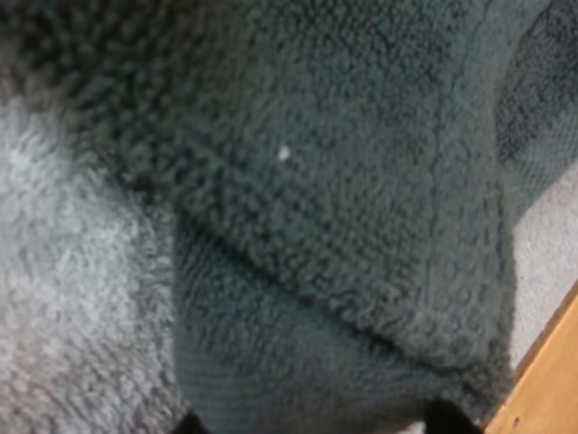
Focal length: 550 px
Can you tell me whether the spot at <442, 385> or the spot at <245, 125> is closer to the camera? Reply in plain English. That's the spot at <245, 125>.
For this image, determine the depth of the spot at <561, 285>. Reply in plain English. The camera is 21.5 cm from the spot at <561, 285>.
For this image, determine the depth of the spot at <93, 75>. Reply in plain English. It's 7.8 cm away.
Depth estimate for the spot at <554, 236>, please. Reply in plain English. 20.2 cm or so.
Depth ordering question: the spot at <529, 99> in front of the spot at <457, 349> relative to the camera? True or false? false
What is the true 3D distance from the spot at <457, 349> to the spot at <529, 99>? Reply in plain English. About 7.0 cm, straight-line.
